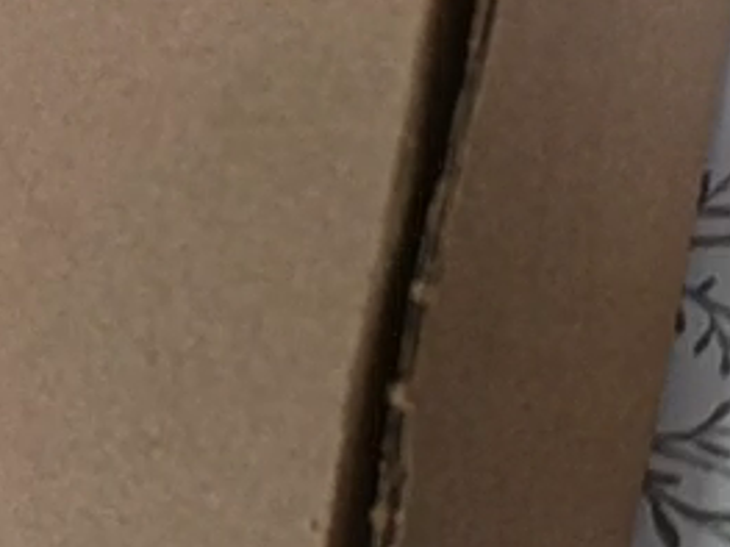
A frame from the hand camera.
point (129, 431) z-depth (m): 0.076
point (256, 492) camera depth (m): 0.068
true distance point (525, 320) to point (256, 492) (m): 0.026
